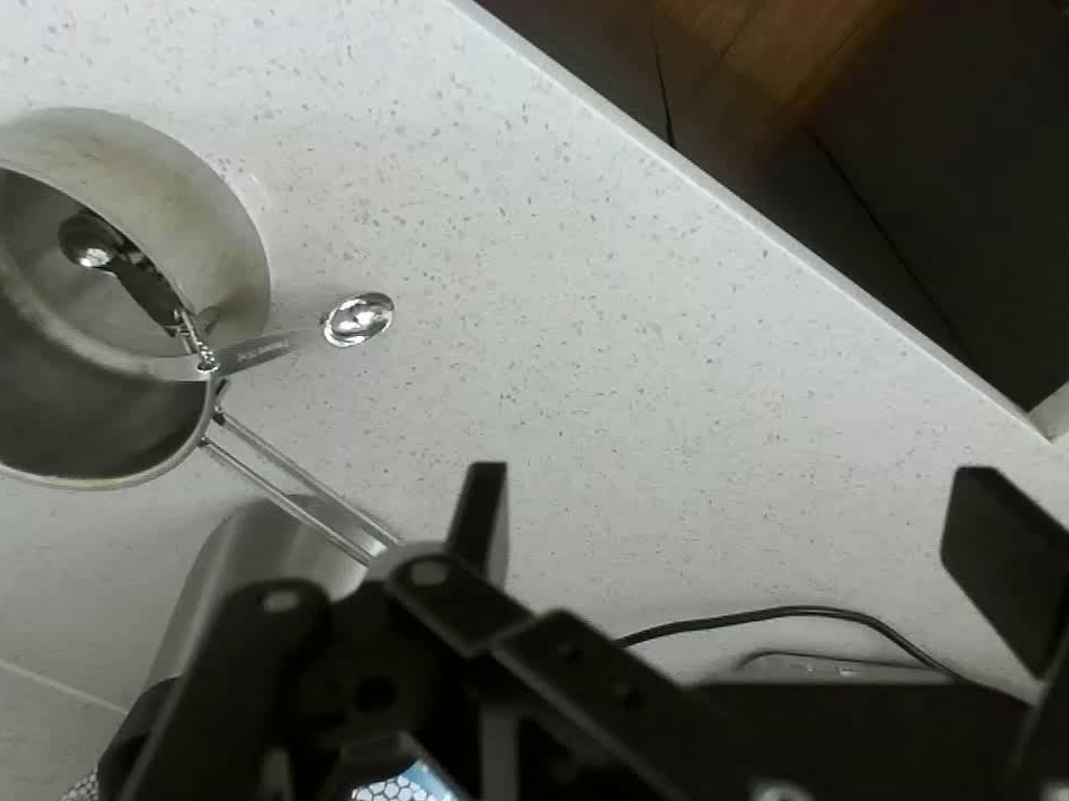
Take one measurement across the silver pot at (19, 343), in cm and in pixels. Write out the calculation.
True span: about 17.6 cm
Edges: (92, 487), (175, 142)
Span in pixels = sqrt((175 - 92)^2 + (487 - 142)^2) = 355 px
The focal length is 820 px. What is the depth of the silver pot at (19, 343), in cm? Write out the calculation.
Distance from the camera = focal length * true span / span in pixels = 820 * 17.6 / 355 = 40.7 cm
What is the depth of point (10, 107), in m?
0.409
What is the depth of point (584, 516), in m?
0.544
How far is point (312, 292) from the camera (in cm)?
46.0
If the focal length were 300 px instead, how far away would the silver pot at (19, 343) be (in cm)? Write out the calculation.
Distance from the camera = focal length * true span / span in pixels = 300 * 17.6 / 355 = 14.9 cm
